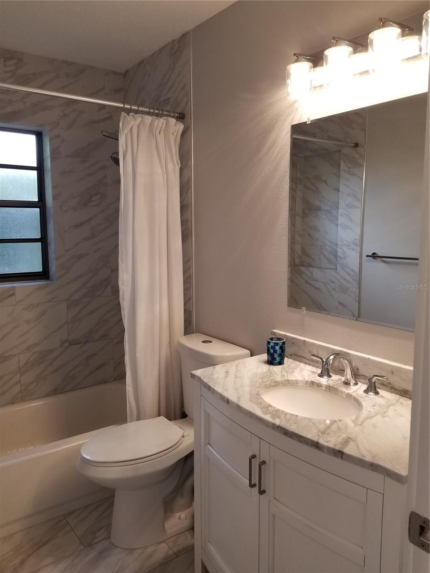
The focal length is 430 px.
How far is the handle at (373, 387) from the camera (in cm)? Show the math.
Edges: (379, 375), (371, 395)
Physical size ≈ 7.4 cm
Size in pixels = sqrt((379 - 371)^2 + (395 - 375)^2) = 22 px
Depth = focal length * physical size / size in pixels = 430 * 7.4 / 22 = 144.6 cm
